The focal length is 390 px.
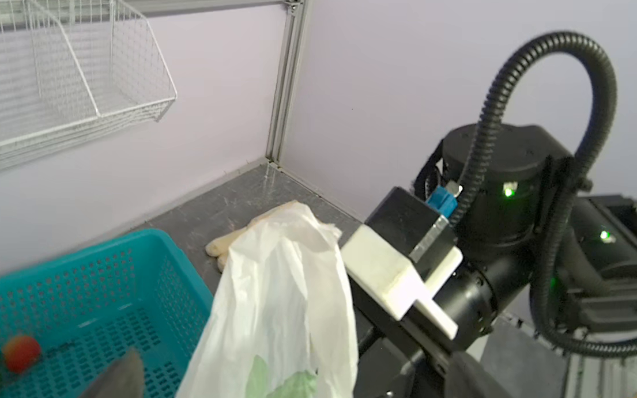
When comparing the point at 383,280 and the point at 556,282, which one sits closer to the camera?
the point at 383,280

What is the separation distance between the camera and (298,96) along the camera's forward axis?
94.5 centimetres

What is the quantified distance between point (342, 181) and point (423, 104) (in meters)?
0.269

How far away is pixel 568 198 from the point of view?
23.5 centimetres

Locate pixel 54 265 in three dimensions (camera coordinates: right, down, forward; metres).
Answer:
(-0.349, 0.082, 0.494)

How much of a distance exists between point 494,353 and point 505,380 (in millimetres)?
42

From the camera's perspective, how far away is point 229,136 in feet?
2.886

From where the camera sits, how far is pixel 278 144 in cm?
101.8

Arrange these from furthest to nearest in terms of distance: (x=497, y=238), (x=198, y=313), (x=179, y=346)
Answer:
(x=179, y=346) > (x=198, y=313) > (x=497, y=238)

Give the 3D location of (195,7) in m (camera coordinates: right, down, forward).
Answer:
(-0.207, -0.300, 0.607)

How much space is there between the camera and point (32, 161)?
0.538 metres

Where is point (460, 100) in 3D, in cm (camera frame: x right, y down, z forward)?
(26.5, -17.7, 74.7)

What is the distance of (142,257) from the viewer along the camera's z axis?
577 millimetres

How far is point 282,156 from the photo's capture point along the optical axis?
1042mm

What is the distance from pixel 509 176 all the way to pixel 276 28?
733mm

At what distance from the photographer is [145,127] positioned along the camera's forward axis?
0.675 metres

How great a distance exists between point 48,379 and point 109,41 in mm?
436

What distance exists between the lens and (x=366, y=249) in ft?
0.604

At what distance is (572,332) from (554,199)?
88 millimetres

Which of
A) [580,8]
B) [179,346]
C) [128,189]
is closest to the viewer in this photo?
[179,346]

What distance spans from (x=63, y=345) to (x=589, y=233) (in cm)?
60.5

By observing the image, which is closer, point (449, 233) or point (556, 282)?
point (449, 233)

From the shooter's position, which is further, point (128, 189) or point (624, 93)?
point (128, 189)
